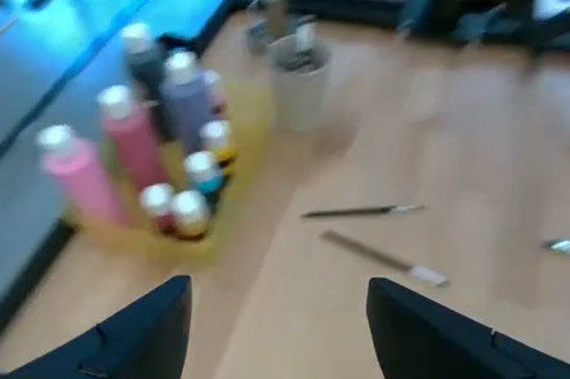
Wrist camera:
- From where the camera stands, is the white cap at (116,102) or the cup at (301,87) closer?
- the white cap
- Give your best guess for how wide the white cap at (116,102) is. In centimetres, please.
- 3.5 centimetres
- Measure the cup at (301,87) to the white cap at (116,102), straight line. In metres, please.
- 0.222 metres
